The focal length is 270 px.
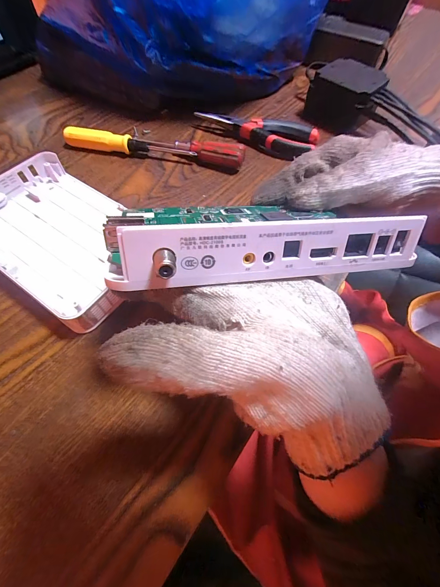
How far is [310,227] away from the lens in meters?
0.129

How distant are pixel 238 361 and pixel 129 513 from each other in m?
0.132

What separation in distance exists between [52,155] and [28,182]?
3.8cm

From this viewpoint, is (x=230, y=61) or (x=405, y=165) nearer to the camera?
(x=405, y=165)

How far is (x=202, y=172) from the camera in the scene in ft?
1.029

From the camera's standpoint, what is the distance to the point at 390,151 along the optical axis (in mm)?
207

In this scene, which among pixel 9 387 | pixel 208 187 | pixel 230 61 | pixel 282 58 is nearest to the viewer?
pixel 9 387

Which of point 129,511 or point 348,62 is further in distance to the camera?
point 348,62

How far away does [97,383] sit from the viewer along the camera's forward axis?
7.67 inches

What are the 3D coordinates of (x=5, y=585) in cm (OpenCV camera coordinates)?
(-11.2, 15.3, 14.0)

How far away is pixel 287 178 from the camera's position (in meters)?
0.226

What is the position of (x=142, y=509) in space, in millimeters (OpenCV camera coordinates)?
(-46, 128, 159)

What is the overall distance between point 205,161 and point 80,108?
0.647 feet

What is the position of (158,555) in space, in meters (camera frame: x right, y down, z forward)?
(-0.034, 0.146, 0.149)

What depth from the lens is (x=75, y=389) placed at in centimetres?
19.2

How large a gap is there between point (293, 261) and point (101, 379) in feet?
0.524

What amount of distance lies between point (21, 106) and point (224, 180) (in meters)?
0.306

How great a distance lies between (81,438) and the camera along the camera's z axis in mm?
176

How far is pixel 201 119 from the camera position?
35.5 cm

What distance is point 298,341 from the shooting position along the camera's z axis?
0.114m

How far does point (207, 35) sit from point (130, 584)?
1.580ft

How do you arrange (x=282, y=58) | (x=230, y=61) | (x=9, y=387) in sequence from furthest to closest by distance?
(x=282, y=58) → (x=230, y=61) → (x=9, y=387)
